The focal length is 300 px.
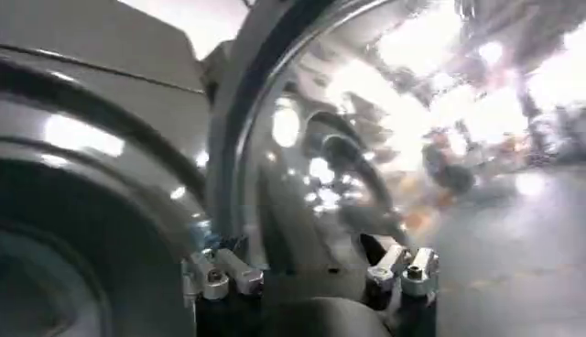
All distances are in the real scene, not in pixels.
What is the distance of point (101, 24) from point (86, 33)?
0.109 feet

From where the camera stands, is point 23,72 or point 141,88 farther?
point 141,88

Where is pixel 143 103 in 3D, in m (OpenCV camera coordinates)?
(-0.211, -0.097, 0.421)

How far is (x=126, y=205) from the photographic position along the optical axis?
37.6cm

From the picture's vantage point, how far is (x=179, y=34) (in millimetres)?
548

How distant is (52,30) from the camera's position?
35.1cm

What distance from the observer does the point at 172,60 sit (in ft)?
1.65

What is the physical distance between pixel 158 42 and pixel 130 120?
166 mm

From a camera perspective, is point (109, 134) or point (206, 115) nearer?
point (109, 134)

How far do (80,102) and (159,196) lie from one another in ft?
0.49

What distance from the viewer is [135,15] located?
1.542ft

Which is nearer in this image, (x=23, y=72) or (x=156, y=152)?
(x=23, y=72)

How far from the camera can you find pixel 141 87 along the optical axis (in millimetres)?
428

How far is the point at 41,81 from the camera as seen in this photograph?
1.106 ft

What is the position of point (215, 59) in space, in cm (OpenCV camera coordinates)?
(-18.0, -26.0, 69.2)

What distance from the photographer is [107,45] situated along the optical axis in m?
0.41

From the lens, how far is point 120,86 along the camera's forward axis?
1.316ft

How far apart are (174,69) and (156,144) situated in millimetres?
153

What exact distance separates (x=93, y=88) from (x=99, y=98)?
0.042 feet

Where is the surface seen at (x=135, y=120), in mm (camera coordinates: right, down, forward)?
(-214, -70, 407)

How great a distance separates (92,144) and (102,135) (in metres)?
0.02
